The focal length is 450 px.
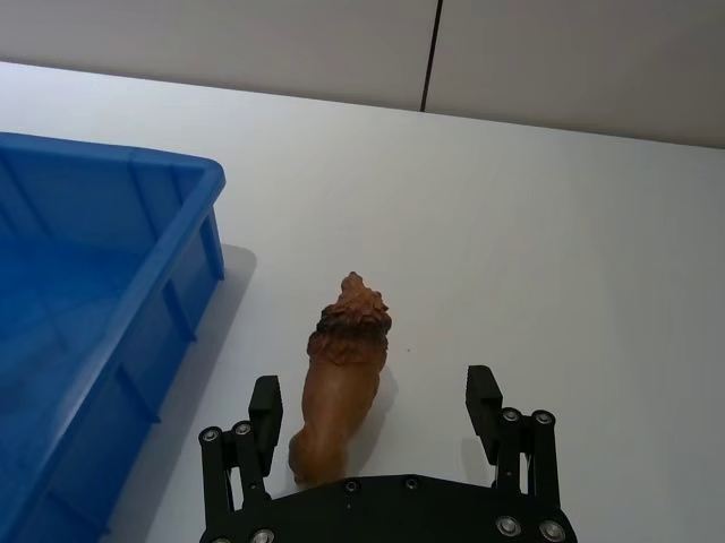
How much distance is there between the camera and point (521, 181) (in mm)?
372

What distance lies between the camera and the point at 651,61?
39.8 cm

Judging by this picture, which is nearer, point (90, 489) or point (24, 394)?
point (90, 489)

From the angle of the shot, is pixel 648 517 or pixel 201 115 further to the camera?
pixel 201 115

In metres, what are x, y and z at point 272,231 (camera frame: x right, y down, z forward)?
(-0.062, -0.029, 0.315)

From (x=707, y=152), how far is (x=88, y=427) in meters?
0.53

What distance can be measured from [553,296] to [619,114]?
26.4 centimetres

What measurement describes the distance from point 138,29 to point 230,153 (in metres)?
0.20

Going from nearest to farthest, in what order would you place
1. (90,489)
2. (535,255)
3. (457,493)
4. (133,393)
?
(457,493) < (90,489) < (133,393) < (535,255)

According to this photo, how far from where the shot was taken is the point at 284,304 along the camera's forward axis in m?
0.27

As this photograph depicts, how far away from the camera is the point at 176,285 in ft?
0.67

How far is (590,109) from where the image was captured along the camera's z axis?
17.20 inches

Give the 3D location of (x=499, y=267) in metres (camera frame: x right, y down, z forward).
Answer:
(0.093, -0.003, 0.301)

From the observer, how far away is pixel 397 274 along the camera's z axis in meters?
0.29

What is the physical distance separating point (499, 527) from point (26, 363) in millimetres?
244

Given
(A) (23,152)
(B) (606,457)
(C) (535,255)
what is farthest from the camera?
(C) (535,255)

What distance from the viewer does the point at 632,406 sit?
233 millimetres

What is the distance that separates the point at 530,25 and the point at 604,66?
8.1 cm

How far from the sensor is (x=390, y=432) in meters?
0.22

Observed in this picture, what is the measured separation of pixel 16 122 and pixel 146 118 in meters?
0.11

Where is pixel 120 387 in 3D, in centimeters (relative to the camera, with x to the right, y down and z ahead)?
(-9.3, 4.5, 17.2)

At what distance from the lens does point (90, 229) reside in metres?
0.28
